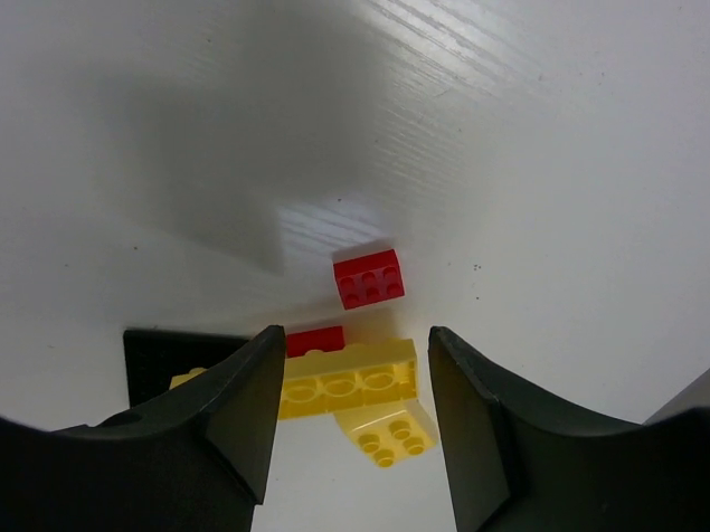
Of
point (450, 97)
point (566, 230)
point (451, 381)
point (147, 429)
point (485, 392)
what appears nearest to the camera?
point (147, 429)

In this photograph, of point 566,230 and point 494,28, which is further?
point 566,230

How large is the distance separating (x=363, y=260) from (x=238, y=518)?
9.4 cm

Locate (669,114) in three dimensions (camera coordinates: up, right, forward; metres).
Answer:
(0.051, 0.106, 0.145)

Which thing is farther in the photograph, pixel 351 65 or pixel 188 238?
pixel 188 238

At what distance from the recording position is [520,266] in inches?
6.93

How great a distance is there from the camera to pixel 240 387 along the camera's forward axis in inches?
3.70

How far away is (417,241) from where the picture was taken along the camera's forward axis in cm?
16.3

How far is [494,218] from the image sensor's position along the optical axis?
0.529 feet

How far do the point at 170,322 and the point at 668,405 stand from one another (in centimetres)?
27.4

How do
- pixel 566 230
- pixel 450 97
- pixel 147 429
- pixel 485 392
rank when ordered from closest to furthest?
pixel 147 429 → pixel 485 392 → pixel 450 97 → pixel 566 230

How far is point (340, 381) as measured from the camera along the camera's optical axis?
169 mm

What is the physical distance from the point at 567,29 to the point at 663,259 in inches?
4.41

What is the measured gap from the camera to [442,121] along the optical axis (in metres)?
0.14

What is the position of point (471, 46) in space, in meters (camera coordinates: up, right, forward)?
(0.063, 0.034, 0.126)

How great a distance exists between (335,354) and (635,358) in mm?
160

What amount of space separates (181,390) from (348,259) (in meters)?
0.09

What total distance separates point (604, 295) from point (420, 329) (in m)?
0.08

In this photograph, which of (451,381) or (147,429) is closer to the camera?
(147,429)

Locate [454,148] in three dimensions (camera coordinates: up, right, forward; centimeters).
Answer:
(3.9, 3.3, 14.4)

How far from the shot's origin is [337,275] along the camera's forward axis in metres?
0.16

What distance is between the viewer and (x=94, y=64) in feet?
0.39

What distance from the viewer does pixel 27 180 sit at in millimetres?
134
